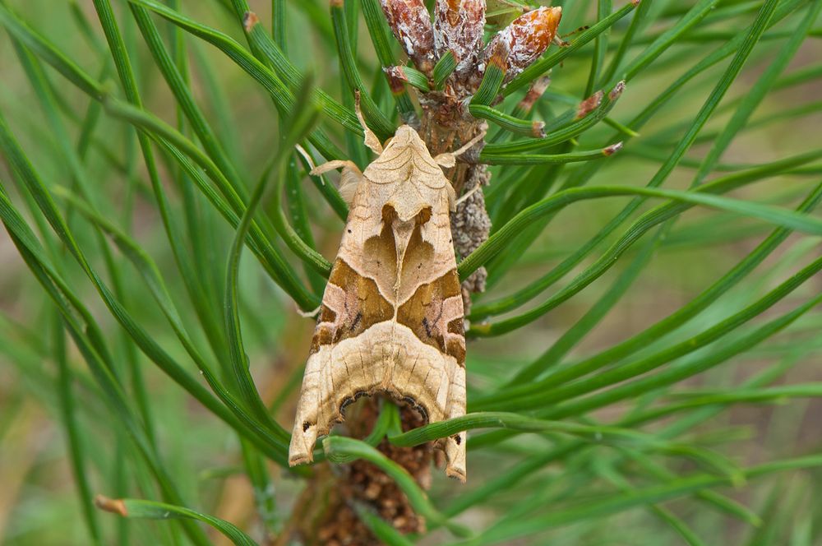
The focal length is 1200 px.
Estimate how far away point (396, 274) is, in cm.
9.2
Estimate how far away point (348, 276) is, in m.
0.089
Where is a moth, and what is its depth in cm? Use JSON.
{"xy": [390, 299], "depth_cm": 9.1}
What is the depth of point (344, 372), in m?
0.088
